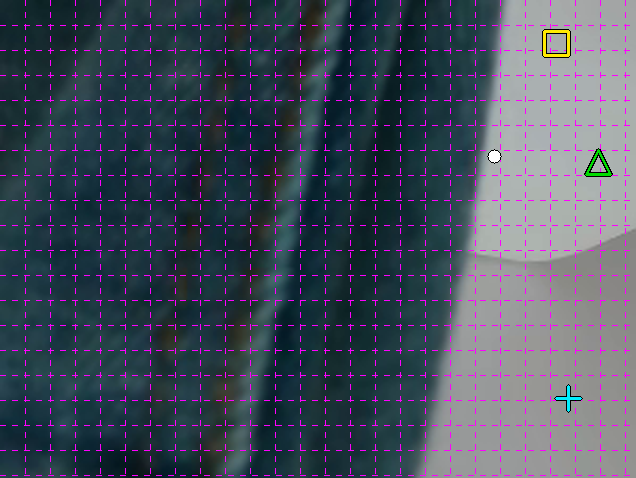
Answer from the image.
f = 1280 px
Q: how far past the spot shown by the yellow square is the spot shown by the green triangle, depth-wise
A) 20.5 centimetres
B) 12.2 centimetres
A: B)
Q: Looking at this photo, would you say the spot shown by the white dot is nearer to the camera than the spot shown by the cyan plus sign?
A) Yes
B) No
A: A)
